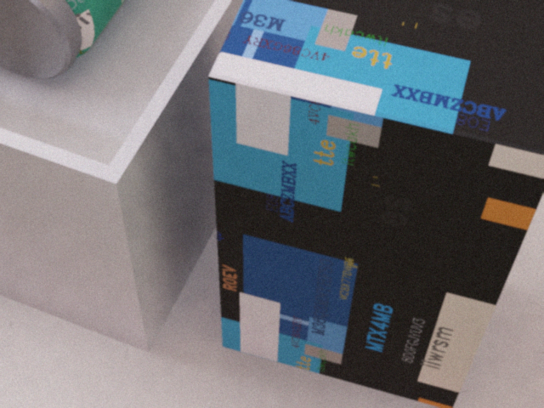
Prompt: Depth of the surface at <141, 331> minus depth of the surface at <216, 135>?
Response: The surface at <141, 331> is 0.100 metres farther back.

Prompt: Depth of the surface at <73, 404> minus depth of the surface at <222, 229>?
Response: The surface at <73, 404> is 0.058 metres farther back.

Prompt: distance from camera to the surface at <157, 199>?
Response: 0.353 metres from the camera.

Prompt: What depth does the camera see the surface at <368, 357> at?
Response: Around 0.378 metres.

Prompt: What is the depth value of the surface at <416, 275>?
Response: 0.322 metres.

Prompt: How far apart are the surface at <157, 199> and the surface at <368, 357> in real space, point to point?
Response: It's about 0.104 metres.

